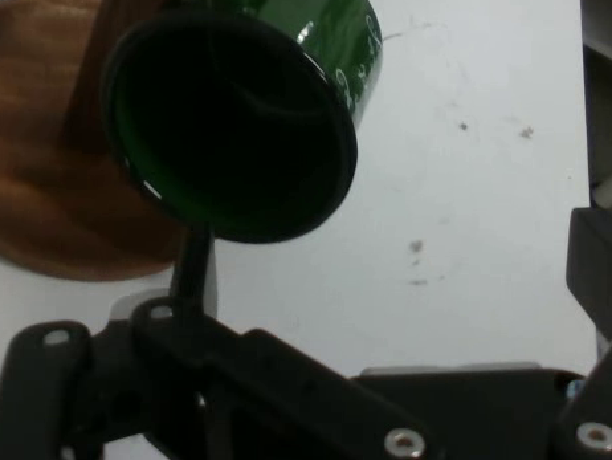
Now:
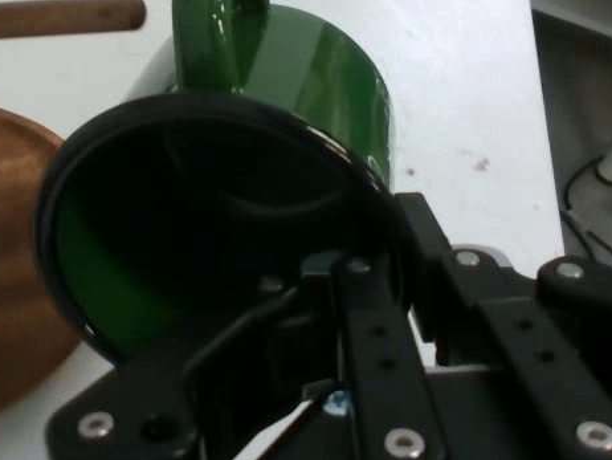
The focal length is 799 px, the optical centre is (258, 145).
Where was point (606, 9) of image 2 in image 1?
out of view
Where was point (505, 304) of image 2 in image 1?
on the gripper
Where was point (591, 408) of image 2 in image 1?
on the gripper
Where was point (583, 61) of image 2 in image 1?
[592, 91]
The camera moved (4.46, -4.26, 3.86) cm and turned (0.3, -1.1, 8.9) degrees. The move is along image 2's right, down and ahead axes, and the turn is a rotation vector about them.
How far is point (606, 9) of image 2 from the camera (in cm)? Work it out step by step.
In image 1: out of view, so can't triangulate
Estimated depth ≈ 131.3 cm
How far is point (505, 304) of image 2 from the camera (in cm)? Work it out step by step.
In image 1: it moves with the camera, so can't triangulate
Estimated depth ≈ 12.6 cm
